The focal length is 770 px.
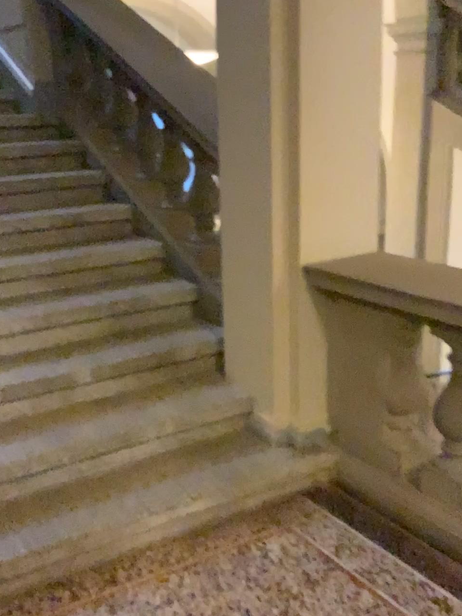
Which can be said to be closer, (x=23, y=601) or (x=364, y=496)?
(x=23, y=601)

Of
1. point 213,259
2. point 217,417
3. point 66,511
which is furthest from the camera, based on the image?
point 213,259

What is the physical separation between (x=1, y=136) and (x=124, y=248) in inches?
54.3

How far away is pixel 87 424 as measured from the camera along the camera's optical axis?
9.44 feet

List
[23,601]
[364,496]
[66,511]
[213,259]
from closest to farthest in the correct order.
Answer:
[23,601] → [66,511] → [364,496] → [213,259]

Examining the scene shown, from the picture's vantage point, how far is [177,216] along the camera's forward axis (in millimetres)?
3905

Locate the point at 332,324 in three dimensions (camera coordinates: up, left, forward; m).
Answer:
(-0.06, -0.37, 2.81)

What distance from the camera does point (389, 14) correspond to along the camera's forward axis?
2.78 meters

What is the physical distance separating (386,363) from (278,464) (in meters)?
0.56

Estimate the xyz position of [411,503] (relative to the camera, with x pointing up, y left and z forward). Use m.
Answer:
(-0.68, -0.63, 2.64)

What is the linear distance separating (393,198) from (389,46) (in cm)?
53

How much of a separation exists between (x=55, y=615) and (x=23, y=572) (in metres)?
0.17

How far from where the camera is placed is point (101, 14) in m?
4.28

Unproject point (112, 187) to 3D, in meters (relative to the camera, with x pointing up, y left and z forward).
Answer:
(0.66, 0.65, 4.28)

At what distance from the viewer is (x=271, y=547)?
259cm

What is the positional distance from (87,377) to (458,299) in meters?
1.53

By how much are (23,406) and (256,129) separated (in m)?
1.35

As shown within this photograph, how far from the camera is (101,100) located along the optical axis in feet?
15.1

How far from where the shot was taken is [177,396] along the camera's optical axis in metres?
3.13

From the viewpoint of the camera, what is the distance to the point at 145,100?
407cm

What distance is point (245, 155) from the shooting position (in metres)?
2.90

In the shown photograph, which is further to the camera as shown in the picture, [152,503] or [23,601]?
[152,503]

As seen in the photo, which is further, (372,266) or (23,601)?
(372,266)
